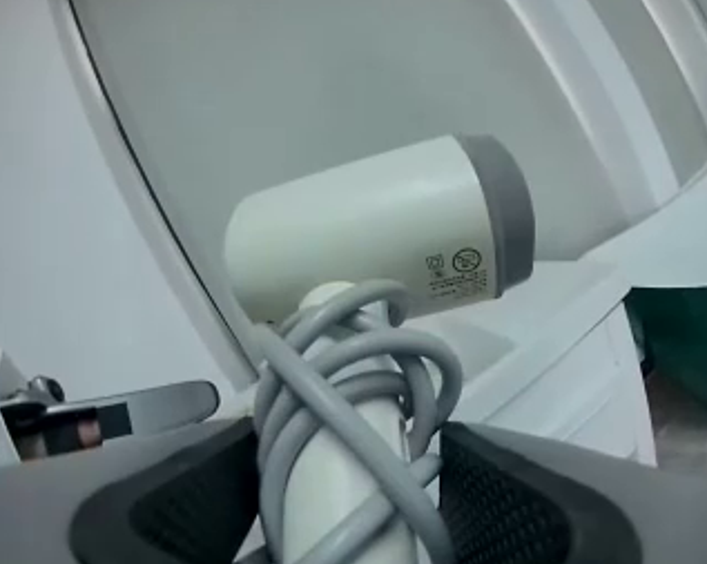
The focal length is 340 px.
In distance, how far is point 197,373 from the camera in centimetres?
85.1

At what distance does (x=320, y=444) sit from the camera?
78mm

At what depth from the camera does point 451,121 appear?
1.059m

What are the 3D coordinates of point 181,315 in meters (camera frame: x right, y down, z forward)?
(-0.452, 0.091, 0.832)

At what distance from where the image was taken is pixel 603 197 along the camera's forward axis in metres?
1.175

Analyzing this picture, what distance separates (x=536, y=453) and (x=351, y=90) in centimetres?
115.0

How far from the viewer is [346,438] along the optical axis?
0.240 feet

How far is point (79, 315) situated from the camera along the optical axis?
790 millimetres

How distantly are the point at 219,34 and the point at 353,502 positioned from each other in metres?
1.305

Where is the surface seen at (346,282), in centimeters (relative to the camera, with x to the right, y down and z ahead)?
(-0.2, 0.0, 11.0)

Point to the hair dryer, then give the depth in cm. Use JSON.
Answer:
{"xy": [375, 228], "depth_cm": 10.8}

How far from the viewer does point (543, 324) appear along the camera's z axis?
472mm

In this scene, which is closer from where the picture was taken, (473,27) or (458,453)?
(458,453)

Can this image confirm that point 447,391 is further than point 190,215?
No

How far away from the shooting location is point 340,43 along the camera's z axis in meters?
0.985

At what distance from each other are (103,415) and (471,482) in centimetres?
19.1

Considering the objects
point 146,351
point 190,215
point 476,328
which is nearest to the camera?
point 476,328

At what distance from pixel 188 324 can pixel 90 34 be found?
1126 mm
